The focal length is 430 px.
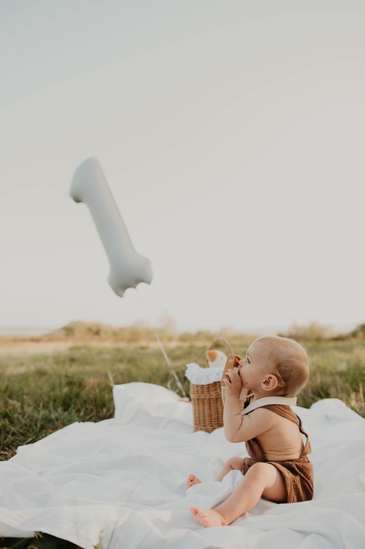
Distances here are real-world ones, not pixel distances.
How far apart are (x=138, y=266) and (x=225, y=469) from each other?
1.47 metres

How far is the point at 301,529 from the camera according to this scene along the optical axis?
149cm

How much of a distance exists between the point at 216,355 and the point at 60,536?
5.69ft

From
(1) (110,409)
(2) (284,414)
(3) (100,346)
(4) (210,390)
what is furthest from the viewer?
(3) (100,346)

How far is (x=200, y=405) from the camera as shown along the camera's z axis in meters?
2.85

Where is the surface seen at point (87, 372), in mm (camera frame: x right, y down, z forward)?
(-1051, 1078, 4707)

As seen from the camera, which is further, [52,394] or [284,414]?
[52,394]

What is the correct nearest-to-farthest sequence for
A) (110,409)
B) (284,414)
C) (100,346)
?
(284,414)
(110,409)
(100,346)

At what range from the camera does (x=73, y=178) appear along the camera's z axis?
3.15 meters

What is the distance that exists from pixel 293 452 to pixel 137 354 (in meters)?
4.56

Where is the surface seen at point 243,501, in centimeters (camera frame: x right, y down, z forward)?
(23, 85, 160)

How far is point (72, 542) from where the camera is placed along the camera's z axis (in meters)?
1.57

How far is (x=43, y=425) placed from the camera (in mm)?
3059

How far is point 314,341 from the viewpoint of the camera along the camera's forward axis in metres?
7.25

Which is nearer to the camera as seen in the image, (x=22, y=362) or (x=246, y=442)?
(x=246, y=442)

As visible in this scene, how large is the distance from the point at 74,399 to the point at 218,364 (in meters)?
1.29

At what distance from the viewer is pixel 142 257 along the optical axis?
3.02 meters

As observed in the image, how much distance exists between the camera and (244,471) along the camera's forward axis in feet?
6.03

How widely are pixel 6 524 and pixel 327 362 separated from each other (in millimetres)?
3835

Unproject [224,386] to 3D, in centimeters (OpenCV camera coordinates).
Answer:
(20, 54, 204)

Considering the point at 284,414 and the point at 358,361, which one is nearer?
the point at 284,414

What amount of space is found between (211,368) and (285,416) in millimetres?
1213

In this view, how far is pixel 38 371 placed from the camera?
4.75 m
